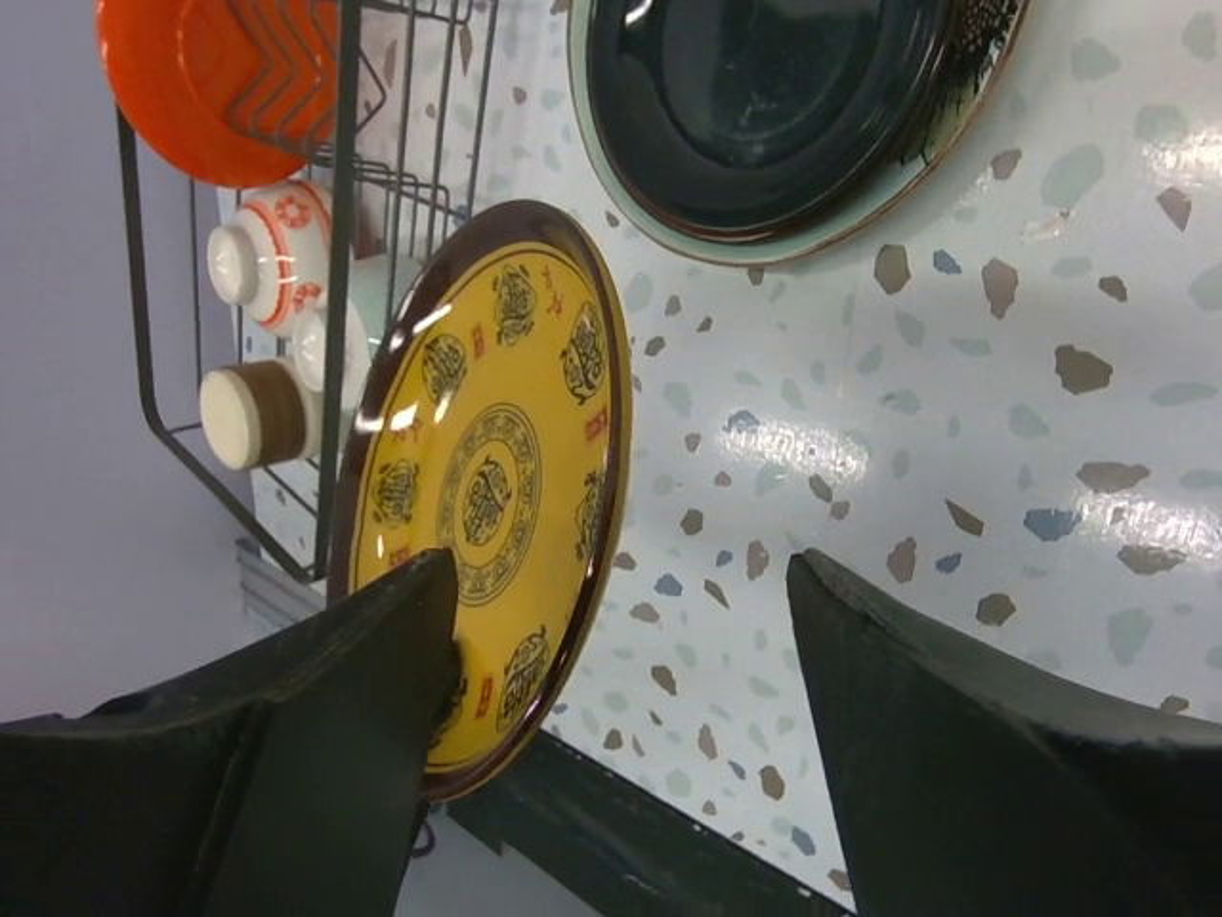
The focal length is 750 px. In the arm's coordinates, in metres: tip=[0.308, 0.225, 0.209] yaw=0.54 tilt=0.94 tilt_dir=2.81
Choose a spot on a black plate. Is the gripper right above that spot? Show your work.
Black plate: at (739, 109)
Where the gripper would land: (618, 560)
Gap right in the picture: about -0.080 m (measured parallel to the ground, though from here the point appears right of the landing spot)
Gap up in the picture: about 0.126 m
Picture right, in the arm's axes = (cos(yaw), sin(yaw)) = (cos(0.54), sin(0.54)) = (0.858, 0.514)
Picture up, in the arm's axes = (-sin(yaw), cos(yaw)) = (-0.514, 0.858)
Move = gap right * picture right + gap up * picture up = -0.080 * (0.858, 0.514) + 0.126 * (-0.514, 0.858) = (-0.133, 0.067) m
New position = tip + move = (0.308, 0.225) + (-0.133, 0.067) = (0.175, 0.292) m
Length of the move = sqrt((-0.133)^2 + 0.067^2) = 0.149 m
Lined up (within 0.02 m)? 0.149 >= 0.02, so no
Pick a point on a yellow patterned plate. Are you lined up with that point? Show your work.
Yellow patterned plate: at (485, 453)
Where the gripper would land: (618, 560)
Gap right in the picture: about -0.069 m
Gap up in the picture: about 0.010 m
Picture right, in the arm's axes = (cos(yaw), sin(yaw)) = (cos(0.54), sin(0.54)) = (0.858, 0.514)
Picture up, in the arm's axes = (-sin(yaw), cos(yaw)) = (-0.514, 0.858)
Move = gap right * picture right + gap up * picture up = -0.069 * (0.858, 0.514) + 0.010 * (-0.514, 0.858) = (-0.064, -0.027) m
New position = tip + move = (0.308, 0.225) + (-0.064, -0.027) = (0.244, 0.198) m
Length of the move = sqrt((-0.064)^2 + (-0.027)^2) = 0.069 m
Lined up (within 0.02 m)? 0.069 >= 0.02, so no
